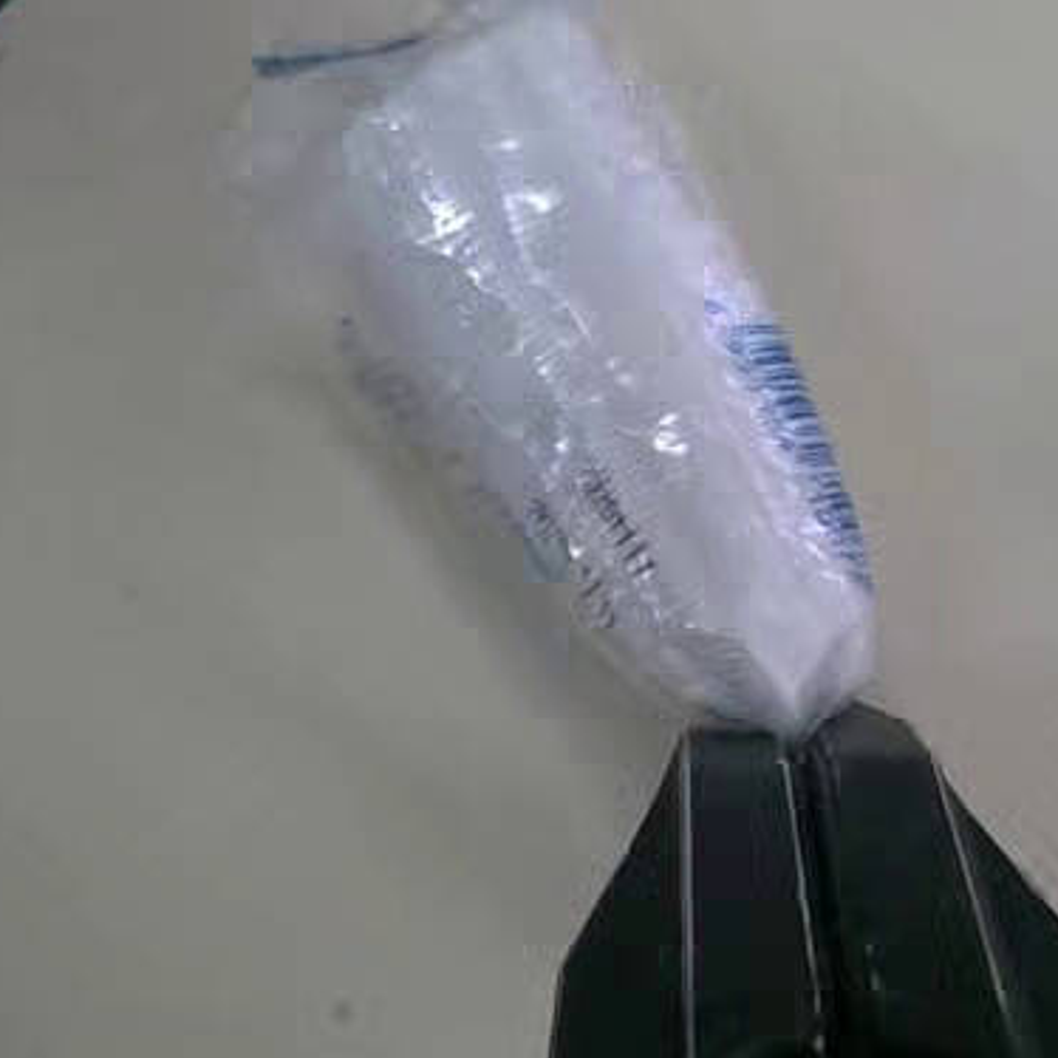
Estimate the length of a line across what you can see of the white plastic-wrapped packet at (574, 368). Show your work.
Real size ≈ 3.9 cm
Edges: (423, 452), (748, 273)
Size in the image = √((748 − 423)² + (452 − 273)²) = 371 px
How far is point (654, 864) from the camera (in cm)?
7.0
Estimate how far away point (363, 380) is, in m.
0.12
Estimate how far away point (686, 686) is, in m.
0.10
